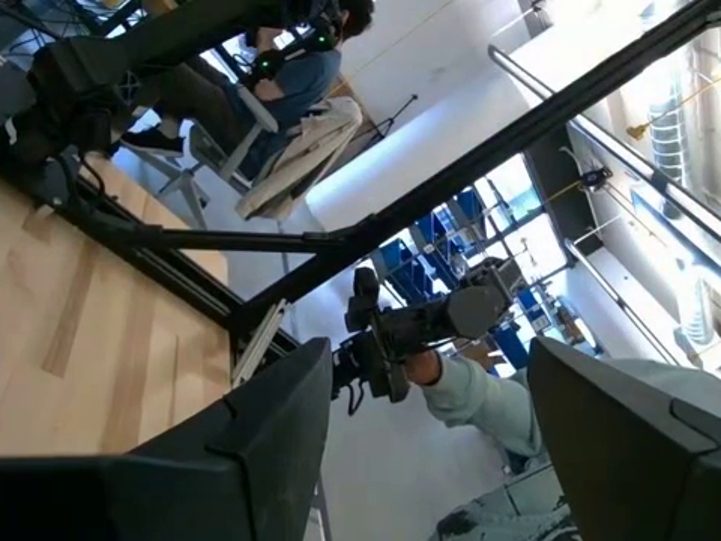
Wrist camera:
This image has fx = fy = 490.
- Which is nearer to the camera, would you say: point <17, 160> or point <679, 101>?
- point <17, 160>
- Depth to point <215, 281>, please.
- 0.79 metres
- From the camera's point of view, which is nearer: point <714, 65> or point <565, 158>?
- point <714, 65>
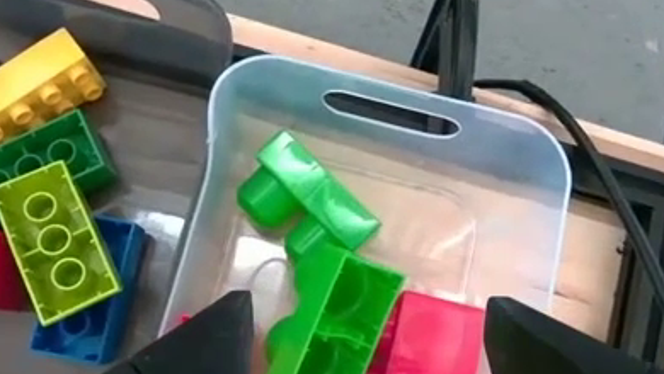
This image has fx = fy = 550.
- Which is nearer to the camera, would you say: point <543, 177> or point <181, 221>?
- point <543, 177>
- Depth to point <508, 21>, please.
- 1.32 metres
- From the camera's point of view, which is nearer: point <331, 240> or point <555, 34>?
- point <331, 240>
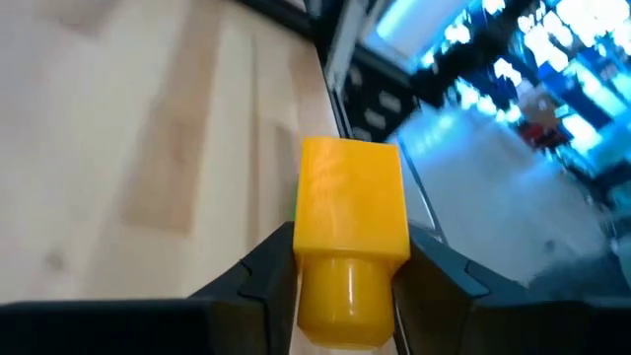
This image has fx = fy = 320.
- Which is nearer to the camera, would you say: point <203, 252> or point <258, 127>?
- point <203, 252>
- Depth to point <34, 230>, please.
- 0.14 metres
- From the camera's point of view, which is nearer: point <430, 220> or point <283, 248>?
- point <283, 248>
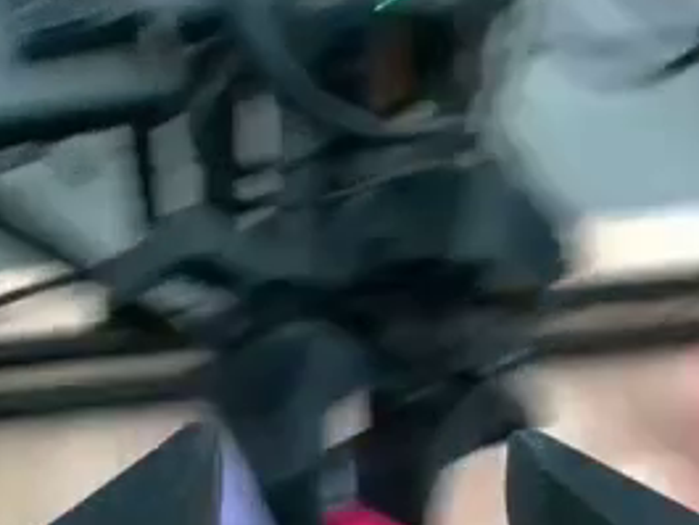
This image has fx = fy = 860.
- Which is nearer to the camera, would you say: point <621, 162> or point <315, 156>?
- point <315, 156>
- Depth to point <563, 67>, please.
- 3.11 metres
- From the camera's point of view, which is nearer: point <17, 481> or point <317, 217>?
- point <317, 217>
